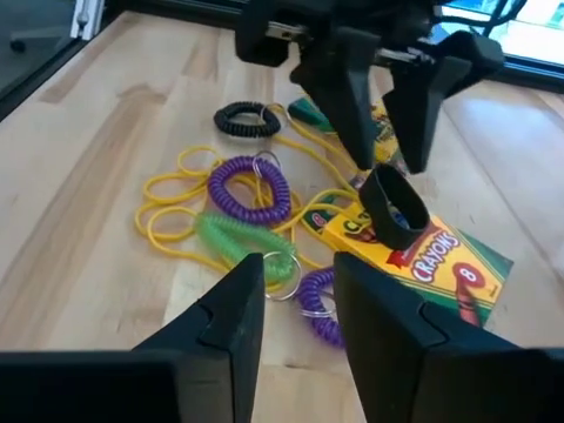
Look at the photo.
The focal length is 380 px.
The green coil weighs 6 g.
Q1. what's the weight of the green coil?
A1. The green coil weighs 6 g.

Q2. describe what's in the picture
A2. A wooden table with coiled wristbands in black, purple and green, tangled yellow cord and Crayola crayon packaging, with black gripper fingers at the bottom and another black gripper above near a black loop.

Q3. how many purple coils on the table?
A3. Two purple coils

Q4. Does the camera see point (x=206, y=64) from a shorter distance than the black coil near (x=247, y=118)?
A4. Nope.

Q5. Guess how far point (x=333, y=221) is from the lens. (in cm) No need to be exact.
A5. 23

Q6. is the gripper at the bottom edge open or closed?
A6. It's open, with a clear gap between the fingers.

